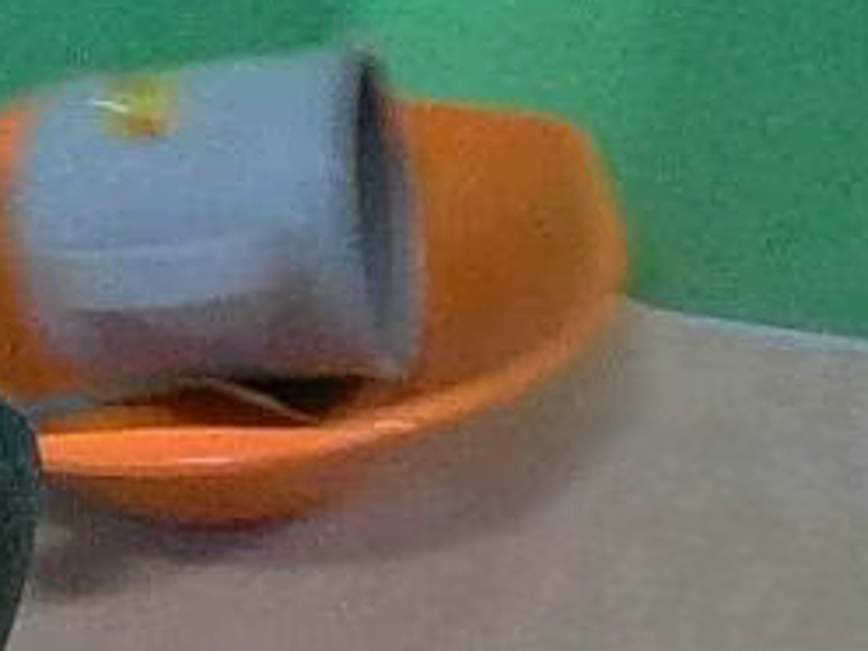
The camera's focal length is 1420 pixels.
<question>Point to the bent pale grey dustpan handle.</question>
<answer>No bent pale grey dustpan handle visible.</answer>
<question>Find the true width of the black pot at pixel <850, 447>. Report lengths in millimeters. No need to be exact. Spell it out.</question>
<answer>Not in the image.</answer>
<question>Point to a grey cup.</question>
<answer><201, 222></answer>
